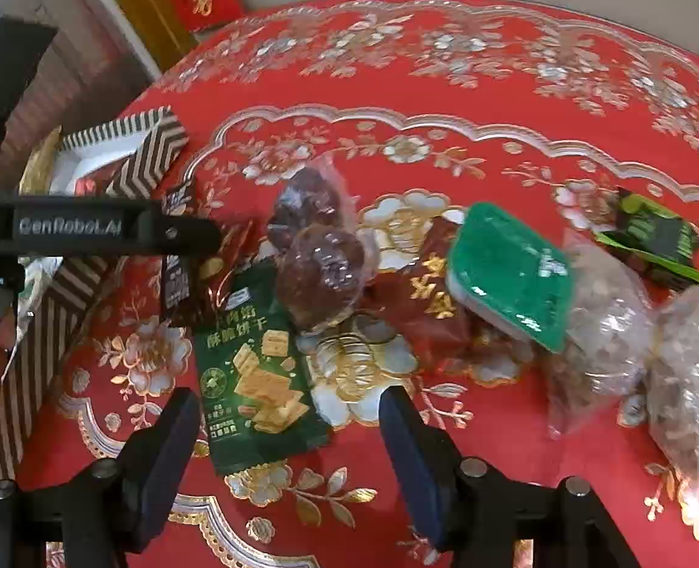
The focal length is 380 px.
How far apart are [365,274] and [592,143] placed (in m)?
0.19

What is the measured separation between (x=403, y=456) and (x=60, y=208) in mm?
126

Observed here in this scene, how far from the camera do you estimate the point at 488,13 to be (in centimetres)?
32.3

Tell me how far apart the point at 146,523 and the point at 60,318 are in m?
0.20

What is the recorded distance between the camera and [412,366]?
0.504 ft

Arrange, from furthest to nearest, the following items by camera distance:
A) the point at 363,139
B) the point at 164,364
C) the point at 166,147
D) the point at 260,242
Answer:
the point at 166,147
the point at 363,139
the point at 260,242
the point at 164,364

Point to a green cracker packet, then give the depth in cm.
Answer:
(258, 373), 15.4 cm

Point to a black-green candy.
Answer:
[655,238]

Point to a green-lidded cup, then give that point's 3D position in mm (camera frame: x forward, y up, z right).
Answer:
(508, 276), at (121, 3, 55)

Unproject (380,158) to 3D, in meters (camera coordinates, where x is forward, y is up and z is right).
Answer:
(0.223, 0.077, 0.021)

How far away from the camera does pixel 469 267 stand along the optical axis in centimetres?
11.9

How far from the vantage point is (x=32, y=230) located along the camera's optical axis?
8.2cm

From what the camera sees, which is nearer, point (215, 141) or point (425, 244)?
point (425, 244)

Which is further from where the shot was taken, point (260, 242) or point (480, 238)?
point (260, 242)

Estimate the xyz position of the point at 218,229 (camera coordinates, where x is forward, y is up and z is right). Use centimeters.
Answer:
(17.4, 2.7, -6.3)

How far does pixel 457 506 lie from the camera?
68 millimetres

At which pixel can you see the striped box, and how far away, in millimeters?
(62, 287), 189 millimeters

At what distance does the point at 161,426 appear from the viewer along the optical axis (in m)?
0.09

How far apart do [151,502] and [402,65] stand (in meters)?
0.33

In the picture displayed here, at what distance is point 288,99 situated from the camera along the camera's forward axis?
0.936 ft

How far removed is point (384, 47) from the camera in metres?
0.31
